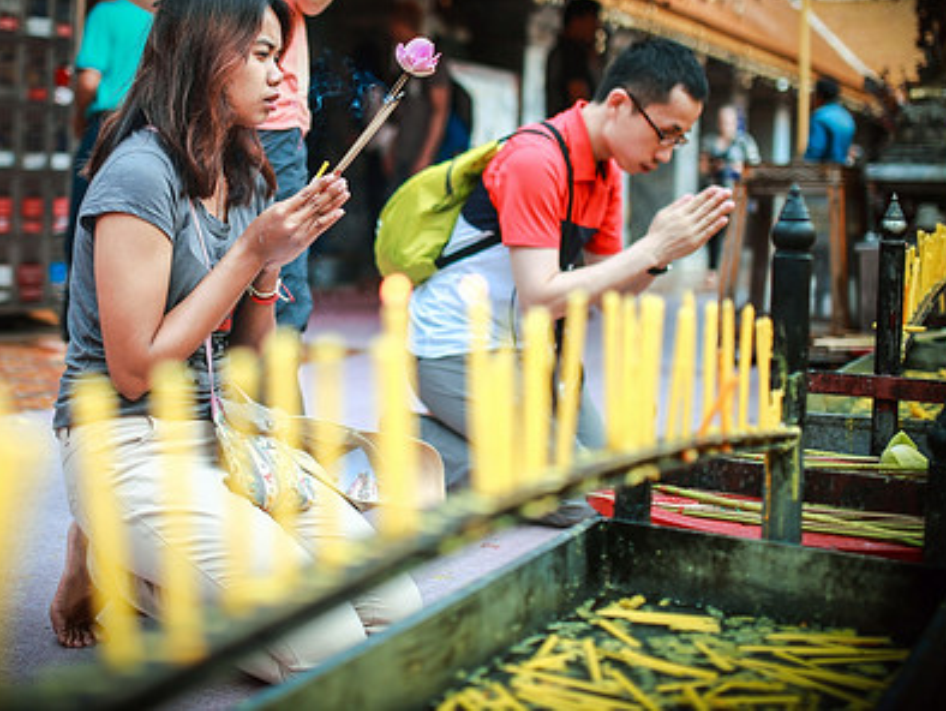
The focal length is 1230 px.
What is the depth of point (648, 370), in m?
1.474
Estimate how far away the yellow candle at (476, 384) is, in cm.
121.5
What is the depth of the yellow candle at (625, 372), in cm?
145.5
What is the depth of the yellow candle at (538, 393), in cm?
126.0
